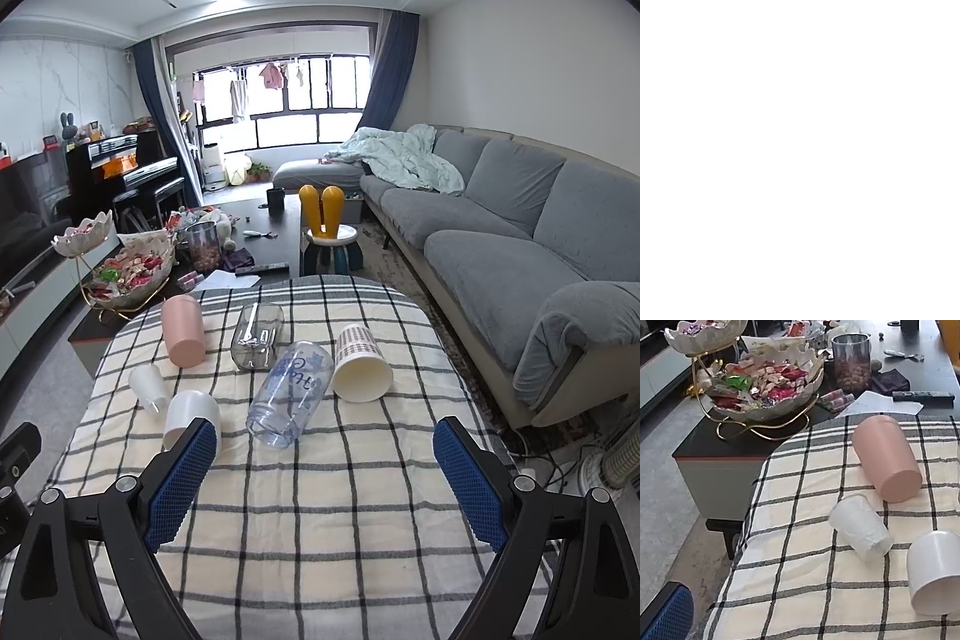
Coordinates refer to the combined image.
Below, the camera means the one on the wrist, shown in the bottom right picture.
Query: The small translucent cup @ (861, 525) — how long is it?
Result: It comes to about 8.0 centimeters.
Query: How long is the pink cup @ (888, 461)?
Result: I'd put the pink cup @ (888, 461) at 12.4 centimeters.
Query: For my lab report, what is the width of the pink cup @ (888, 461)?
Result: It's about 6.8 centimeters across.
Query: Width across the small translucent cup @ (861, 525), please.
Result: Around 4.8 centimeters, I'd say.
